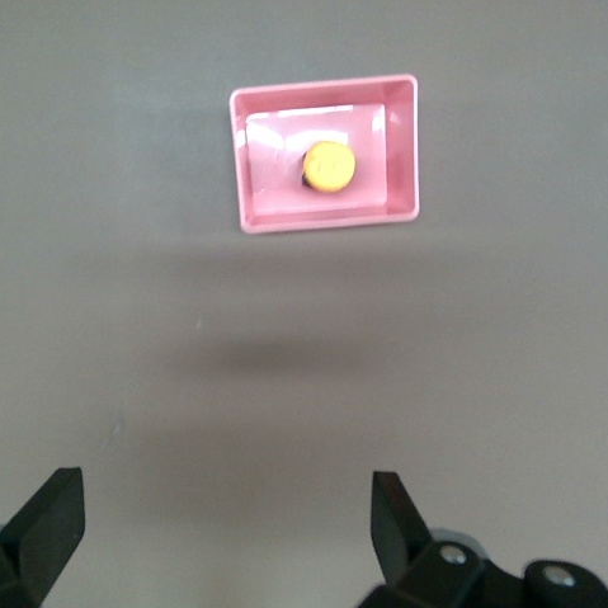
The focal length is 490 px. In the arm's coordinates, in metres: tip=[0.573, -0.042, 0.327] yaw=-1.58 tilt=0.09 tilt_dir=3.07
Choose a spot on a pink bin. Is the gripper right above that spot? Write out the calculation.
Pink bin: at (367, 113)
Where the gripper would land: (252, 298)
Error right in the picture: about 0.107 m
Error up in the picture: about 0.170 m
Picture right, in the arm's axes = (cos(yaw), sin(yaw)) = (cos(-1.58), sin(-1.58)) = (-0.009, -1.000)
Picture up, in the arm's axes = (-sin(yaw), cos(yaw)) = (1.000, -0.009)
Move = error right * picture right + error up * picture up = 0.107 * (-0.009, -1.000) + 0.170 * (1.000, -0.009) = (0.169, -0.109) m
New position = tip + move = (0.573, -0.042) + (0.169, -0.109) = (0.742, -0.151) m
Distance to move = sqrt(0.169^2 + (-0.109)^2) = 0.201 m
Lined up (within 0.02 m)? 0.201 >= 0.02, so no
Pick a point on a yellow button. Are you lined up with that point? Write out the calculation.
Yellow button: at (328, 160)
Where the gripper would land: (252, 298)
Error right in the picture: about 0.062 m
Error up in the picture: about 0.123 m
Picture right, in the arm's axes = (cos(yaw), sin(yaw)) = (cos(-1.58), sin(-1.58)) = (-0.009, -1.000)
Picture up, in the arm's axes = (-sin(yaw), cos(yaw)) = (1.000, -0.009)
Move = error right * picture right + error up * picture up = 0.062 * (-0.009, -1.000) + 0.123 * (1.000, -0.009) = (0.122, -0.063) m
New position = tip + move = (0.573, -0.042) + (0.122, -0.063) = (0.695, -0.105) m
Distance to move = sqrt(0.122^2 + (-0.063)^2) = 0.137 m
Lined up (within 0.02 m)? 0.137 >= 0.02, so no
